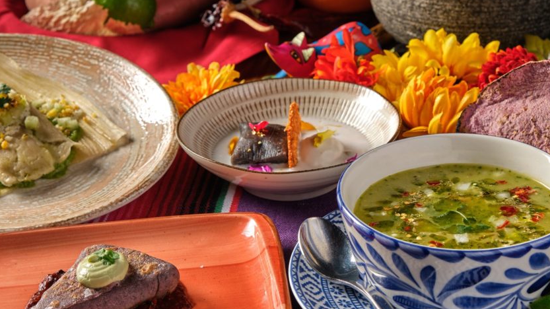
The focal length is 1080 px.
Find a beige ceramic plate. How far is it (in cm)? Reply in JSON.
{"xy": [273, 106], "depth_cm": 94.0}
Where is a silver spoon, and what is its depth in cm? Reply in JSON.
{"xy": [346, 273], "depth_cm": 70.5}
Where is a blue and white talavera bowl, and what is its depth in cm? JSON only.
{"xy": [458, 268], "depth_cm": 63.3}
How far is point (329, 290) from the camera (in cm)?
69.8
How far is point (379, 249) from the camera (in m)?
0.650
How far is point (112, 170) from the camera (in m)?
0.910
